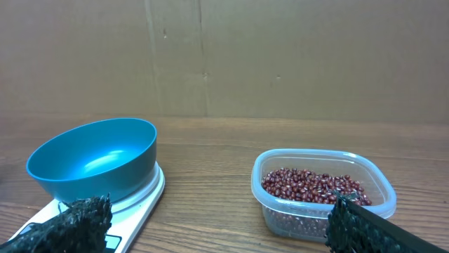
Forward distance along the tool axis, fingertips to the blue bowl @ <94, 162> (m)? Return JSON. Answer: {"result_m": 0.249}
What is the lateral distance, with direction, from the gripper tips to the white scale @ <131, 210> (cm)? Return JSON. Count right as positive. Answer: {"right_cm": -12.7}
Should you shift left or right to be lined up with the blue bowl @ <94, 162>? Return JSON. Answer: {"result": "left"}
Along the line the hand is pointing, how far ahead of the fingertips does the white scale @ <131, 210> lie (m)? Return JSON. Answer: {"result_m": 0.164}
